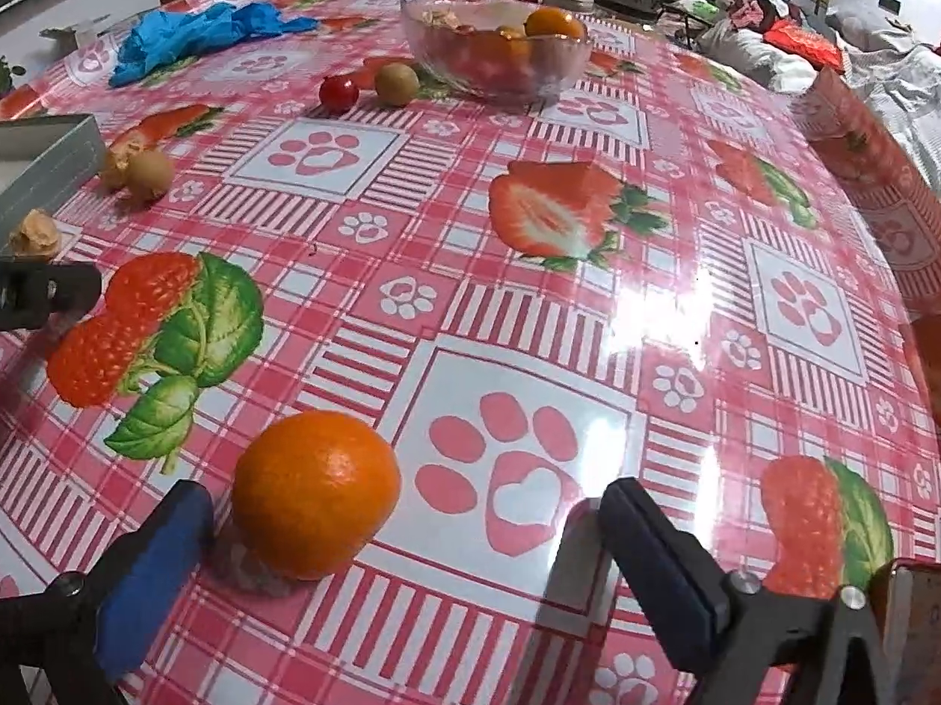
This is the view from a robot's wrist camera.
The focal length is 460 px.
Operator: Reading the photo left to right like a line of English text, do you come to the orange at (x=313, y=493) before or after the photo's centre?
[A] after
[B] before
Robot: B
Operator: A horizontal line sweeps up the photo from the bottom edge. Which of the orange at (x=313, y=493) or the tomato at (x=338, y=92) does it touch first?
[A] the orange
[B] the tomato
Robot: A
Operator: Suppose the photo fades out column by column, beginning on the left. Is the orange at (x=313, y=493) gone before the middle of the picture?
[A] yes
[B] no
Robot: A
